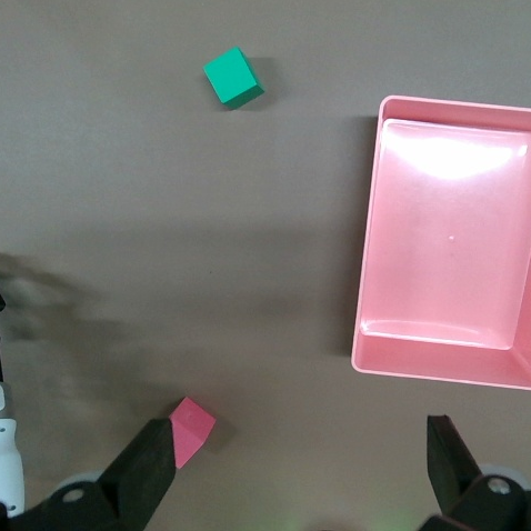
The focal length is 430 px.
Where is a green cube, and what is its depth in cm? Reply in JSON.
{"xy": [233, 80], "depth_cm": 51.0}
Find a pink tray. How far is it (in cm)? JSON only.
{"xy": [478, 208], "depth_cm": 57.3}
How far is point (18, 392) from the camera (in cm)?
67.7
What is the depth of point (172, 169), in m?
0.585
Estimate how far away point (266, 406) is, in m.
0.657
